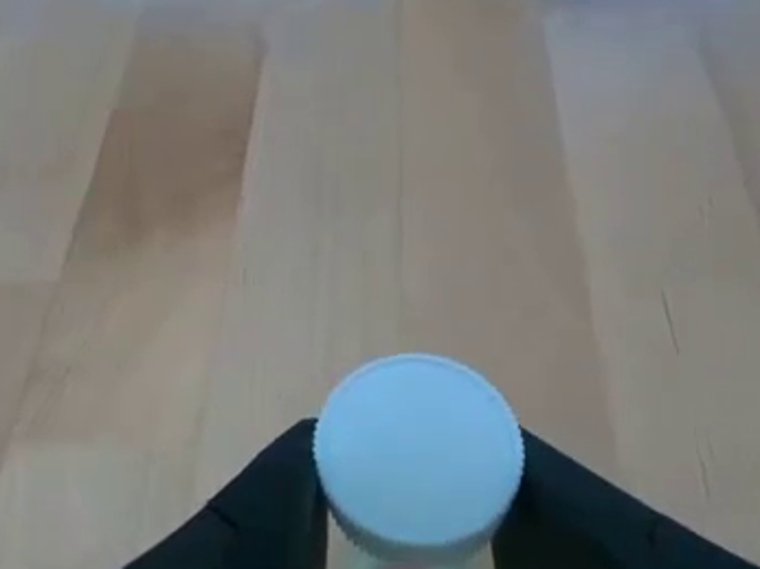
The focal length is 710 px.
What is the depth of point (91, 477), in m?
0.165
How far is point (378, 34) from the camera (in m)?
0.242
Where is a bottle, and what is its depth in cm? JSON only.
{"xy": [420, 449], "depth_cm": 9.1}
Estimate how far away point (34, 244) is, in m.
0.205
